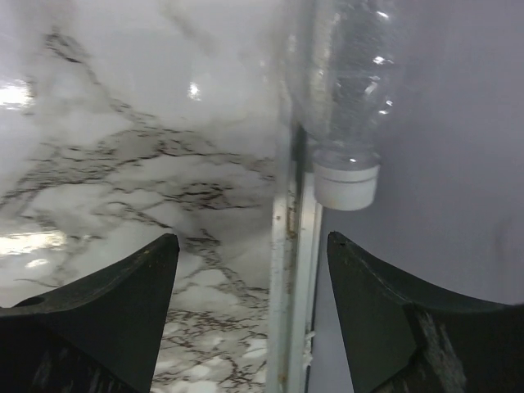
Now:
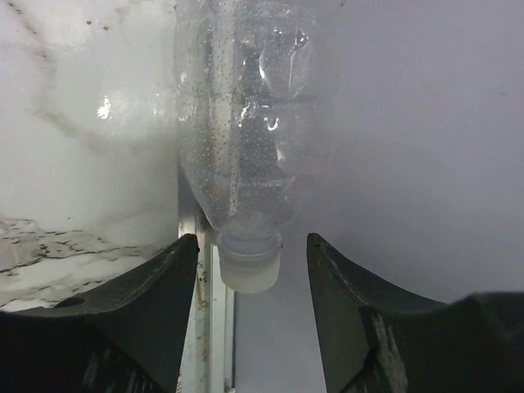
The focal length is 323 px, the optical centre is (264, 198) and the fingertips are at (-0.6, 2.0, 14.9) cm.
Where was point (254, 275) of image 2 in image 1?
[348, 190]
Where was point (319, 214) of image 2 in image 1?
[422, 131]
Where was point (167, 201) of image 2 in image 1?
[268, 113]
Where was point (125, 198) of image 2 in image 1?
[232, 105]
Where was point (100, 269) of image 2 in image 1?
[205, 172]
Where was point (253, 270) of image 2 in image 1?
[348, 185]
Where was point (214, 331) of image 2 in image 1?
[301, 262]
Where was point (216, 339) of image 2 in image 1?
[302, 271]
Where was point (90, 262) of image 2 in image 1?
[198, 163]
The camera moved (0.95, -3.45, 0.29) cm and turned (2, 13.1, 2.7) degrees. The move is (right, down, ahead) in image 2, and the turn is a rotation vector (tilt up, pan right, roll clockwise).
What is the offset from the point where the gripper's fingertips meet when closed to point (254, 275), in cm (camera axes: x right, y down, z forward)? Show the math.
In image 1: (348, 190)
Lens distortion: small
Corrected for the turn = (348, 190) rotated by (-2, -13.1, -2.7) degrees = (272, 199)
Parallax in y = 199 - 275 = -76 px
Pixels from centre = 199 - 198 = 1 px
Depth = (focal length × move down - pixels from centre × move ahead) / parallax = (323 × (-3.45) - 1 × 0.29) / (-76) = (-1114.35 - 0.29) / (-76) = -1114.64 / (-76) = 14.7 cm
Right of the camera = (x - centre x) × depth / focal length = (254 - 264) × 14.7 / 323 = -0.5 cm
Down from the camera = (y - centre y) × depth / focal length = (275 - 198) × 14.7 / 323 = 3.5 cm
Offset = (right, down, depth) - fingertips = (-0.5, 3.5, 14.7) - (-0.6, 2.0, 14.9) = (0.1, 1.5, -0.2) cm
Would the fingertips close on that exact spot? yes
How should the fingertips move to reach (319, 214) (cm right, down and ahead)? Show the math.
In image 1: (422, 131)
Lens distortion: small
Corrected for the turn = (422, 131) rotated by (-2, -13.1, -2.7) degrees = (335, 142)
Parallax in y = 142 - 214 = -72 px
Pixels from centre = 142 - 198 = -56 px
Depth = (focal length × move down - pixels from centre × move ahead) / parallax = (323 × (-3.45) - (-56) × 0.29) / (-72) = (-1114.35 - (-16.24)) / (-72) = -1098.11 / (-72) = 15.3 cm
Right of the camera = (x - centre x) × depth / focal length = (319 - 264) × 15.3 / 323 = 2.6 cm
Down from the camera = (y - centre y) × depth / focal length = (214 - 198) × 15.3 / 323 = 0.8 cm
Offset = (right, down, depth) - fingertips = (2.6, 0.8, 15.3) - (-0.6, 2.0, 14.9) = (3.2, -1.2, 0.4) cm
Would the fingertips close on that exact spot? maybe
